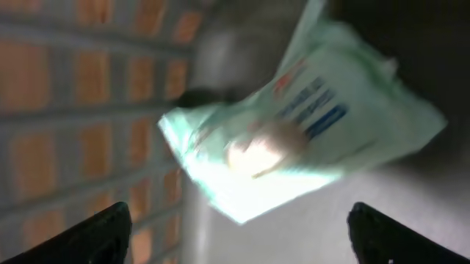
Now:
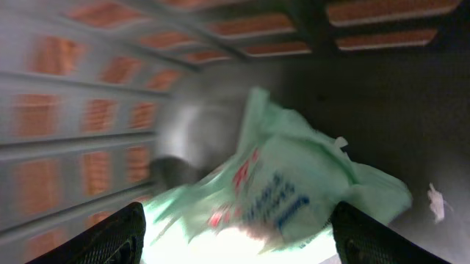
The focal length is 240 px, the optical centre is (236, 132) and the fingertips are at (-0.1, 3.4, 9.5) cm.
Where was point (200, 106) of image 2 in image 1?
[237, 32]
